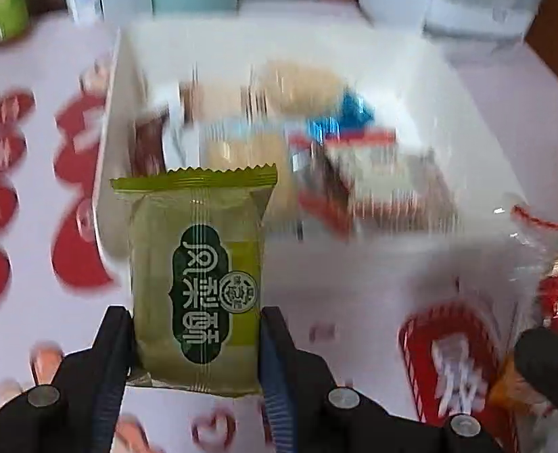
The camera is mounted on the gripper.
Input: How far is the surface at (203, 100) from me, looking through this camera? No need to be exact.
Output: Depth: 39 cm.
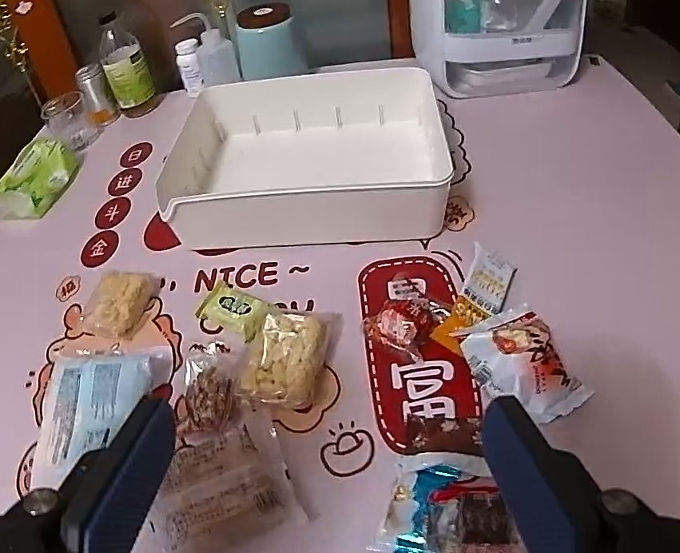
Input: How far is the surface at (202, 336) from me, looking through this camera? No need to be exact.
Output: Depth: 48 cm.
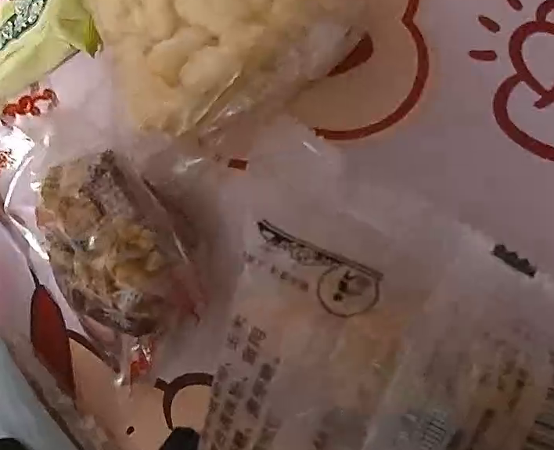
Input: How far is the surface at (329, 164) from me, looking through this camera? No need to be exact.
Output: Depth: 12 cm.
